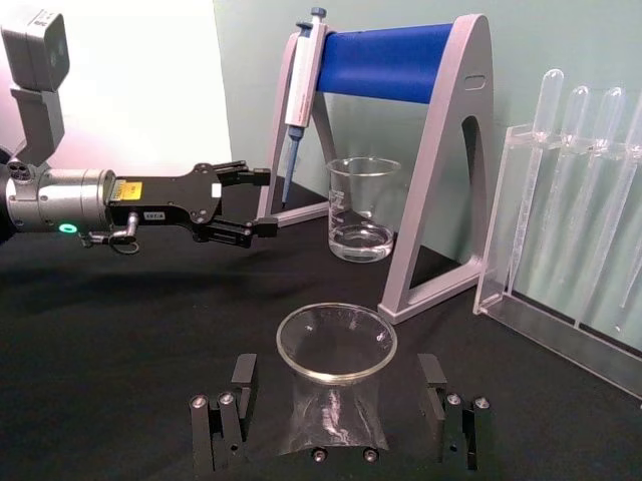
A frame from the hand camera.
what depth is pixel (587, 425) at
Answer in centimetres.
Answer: 28.1 centimetres
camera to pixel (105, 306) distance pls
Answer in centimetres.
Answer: 42.3 centimetres
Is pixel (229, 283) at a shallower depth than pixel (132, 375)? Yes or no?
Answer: no
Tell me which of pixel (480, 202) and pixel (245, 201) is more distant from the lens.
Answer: pixel (245, 201)
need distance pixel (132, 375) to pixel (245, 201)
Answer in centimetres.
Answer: 43.0 centimetres
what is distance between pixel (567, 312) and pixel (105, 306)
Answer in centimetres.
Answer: 48.3 centimetres
